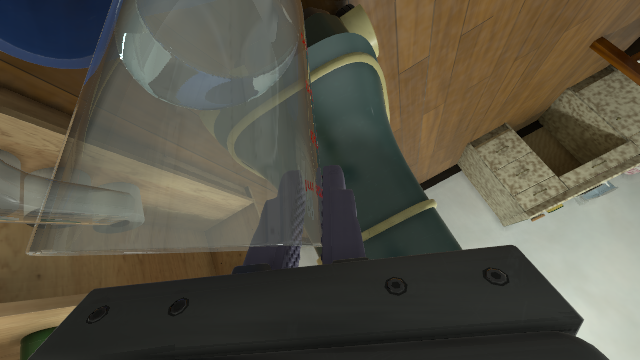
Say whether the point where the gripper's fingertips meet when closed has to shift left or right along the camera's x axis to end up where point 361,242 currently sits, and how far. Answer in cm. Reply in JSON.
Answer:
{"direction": "right", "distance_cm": 1.7}

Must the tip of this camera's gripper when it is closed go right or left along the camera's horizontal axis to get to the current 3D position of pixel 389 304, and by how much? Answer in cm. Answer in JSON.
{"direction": "right", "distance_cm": 1.8}

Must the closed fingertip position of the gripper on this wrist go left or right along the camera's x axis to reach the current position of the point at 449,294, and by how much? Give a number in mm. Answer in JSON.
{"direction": "right", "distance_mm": 30}

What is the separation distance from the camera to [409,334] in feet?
0.15

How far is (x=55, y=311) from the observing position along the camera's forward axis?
387 mm

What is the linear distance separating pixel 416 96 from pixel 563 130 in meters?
2.10

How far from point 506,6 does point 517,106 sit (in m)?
1.30

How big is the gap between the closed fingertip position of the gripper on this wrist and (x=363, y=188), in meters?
0.38

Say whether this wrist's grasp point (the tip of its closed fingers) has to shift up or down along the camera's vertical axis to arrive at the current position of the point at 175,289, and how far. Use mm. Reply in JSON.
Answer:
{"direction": "down", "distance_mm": 26}

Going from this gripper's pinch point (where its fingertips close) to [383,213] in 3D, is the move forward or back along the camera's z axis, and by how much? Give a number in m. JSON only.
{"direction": "forward", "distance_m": 0.351}

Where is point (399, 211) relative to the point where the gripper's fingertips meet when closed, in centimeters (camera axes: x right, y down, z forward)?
(15.6, 5.9, 34.5)

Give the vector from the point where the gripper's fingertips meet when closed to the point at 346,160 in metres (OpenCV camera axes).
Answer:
(0.057, -0.041, 0.371)

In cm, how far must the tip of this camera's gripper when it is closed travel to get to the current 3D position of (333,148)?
37.2

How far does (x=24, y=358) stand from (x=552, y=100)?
3.17 metres

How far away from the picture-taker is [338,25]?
534 millimetres

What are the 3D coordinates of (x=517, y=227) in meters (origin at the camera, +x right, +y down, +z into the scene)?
(1.814, 0.436, 2.382)

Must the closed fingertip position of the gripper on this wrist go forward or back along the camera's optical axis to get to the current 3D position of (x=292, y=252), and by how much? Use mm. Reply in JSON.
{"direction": "back", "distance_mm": 50}

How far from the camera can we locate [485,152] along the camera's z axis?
6.942ft

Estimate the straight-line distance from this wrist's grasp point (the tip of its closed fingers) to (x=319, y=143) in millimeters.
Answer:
366

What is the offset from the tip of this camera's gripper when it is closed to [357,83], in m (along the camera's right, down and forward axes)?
(0.071, -0.177, 0.318)
